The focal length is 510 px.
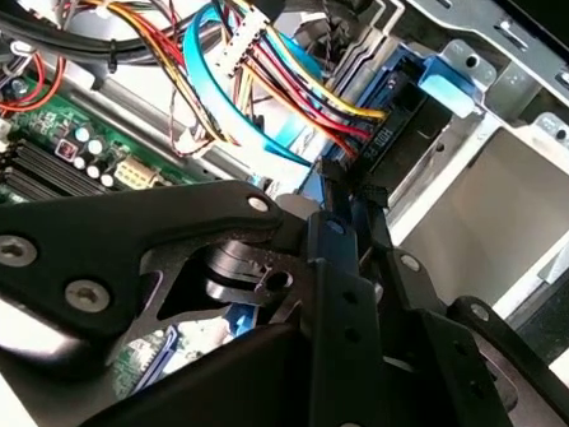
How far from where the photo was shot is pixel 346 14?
0.243m

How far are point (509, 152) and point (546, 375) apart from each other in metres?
0.174

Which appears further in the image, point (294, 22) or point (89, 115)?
point (89, 115)

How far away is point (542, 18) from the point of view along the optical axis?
125mm

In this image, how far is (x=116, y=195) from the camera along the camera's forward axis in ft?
0.303

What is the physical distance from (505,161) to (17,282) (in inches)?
9.53

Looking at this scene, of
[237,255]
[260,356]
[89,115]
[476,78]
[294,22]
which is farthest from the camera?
[89,115]

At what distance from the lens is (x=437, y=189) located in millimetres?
165

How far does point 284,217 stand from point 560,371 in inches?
14.10

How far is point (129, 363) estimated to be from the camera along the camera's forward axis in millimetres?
382

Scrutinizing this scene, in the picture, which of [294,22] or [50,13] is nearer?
[50,13]

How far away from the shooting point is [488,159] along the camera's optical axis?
0.279 metres

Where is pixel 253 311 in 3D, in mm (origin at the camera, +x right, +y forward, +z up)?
(-7, 117, -23)

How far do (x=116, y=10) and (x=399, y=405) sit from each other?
22.3cm

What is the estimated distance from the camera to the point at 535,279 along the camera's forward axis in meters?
0.160

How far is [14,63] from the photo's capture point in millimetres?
283

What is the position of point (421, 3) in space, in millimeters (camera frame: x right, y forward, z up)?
(36, 132, 55)

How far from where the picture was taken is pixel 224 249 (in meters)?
0.107

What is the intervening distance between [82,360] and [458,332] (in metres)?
0.068

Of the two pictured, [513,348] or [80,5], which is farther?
[80,5]

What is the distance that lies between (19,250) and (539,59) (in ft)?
0.430

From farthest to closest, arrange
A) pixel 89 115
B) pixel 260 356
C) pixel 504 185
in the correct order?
1. pixel 89 115
2. pixel 504 185
3. pixel 260 356

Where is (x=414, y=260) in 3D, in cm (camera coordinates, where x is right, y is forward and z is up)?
(3.4, 12.9, -1.2)
